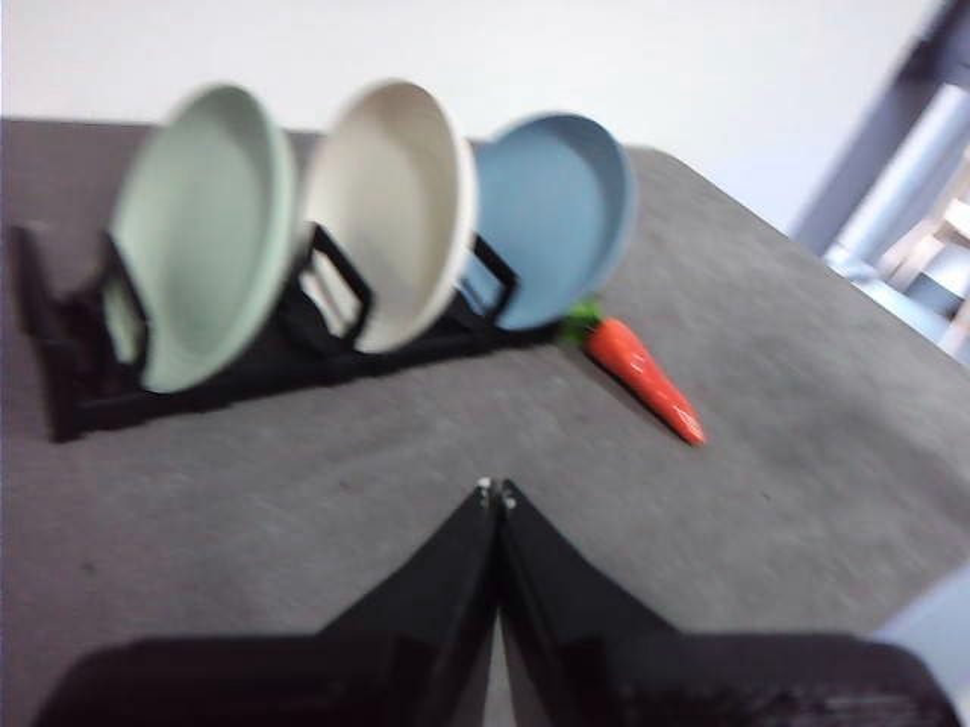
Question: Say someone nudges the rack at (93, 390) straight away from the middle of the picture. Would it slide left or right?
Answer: left

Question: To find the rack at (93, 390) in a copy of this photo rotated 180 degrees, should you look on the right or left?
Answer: right

